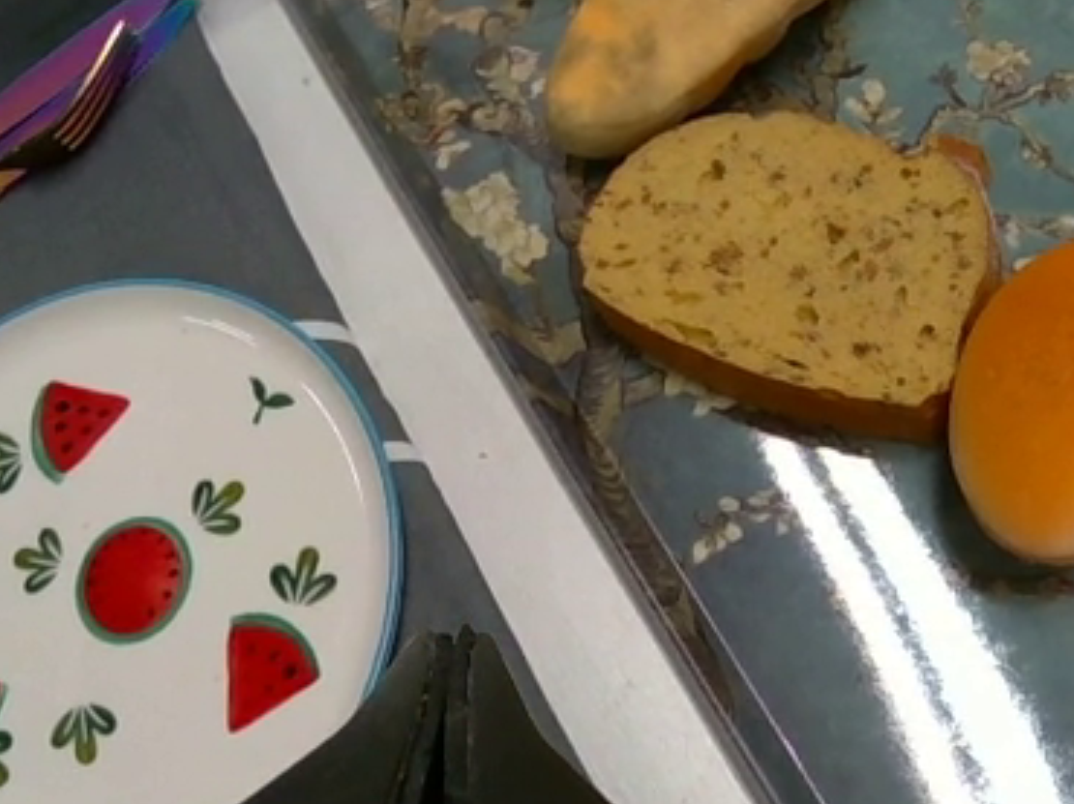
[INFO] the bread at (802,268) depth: 0.314 m
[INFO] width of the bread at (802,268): 0.110 m
